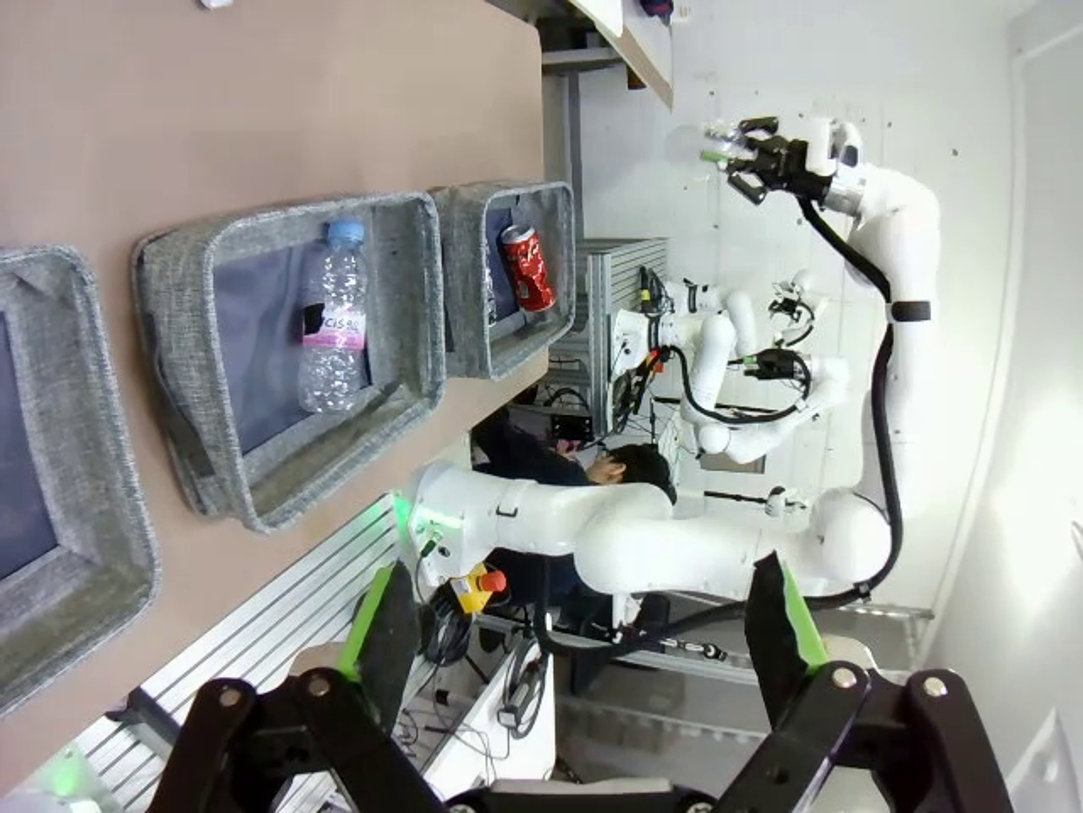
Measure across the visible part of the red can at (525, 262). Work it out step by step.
True size ≈ 13.2 cm
Edge pixels: (515, 226), (540, 311)
Apparent size = √((540 − 515)² + (311 − 226)²) = 89 px
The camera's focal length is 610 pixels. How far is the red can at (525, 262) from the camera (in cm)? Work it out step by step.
Depth = focal length × true size / apparent size = 610 × 13.2 / 89 = 90.5 cm
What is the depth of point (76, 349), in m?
0.292
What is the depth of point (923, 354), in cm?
60.1
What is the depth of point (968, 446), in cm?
305.0
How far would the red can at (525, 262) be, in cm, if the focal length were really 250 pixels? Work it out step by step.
Depth = focal length × true size / apparent size = 250 × 13.2 / 89 = 37.1 cm
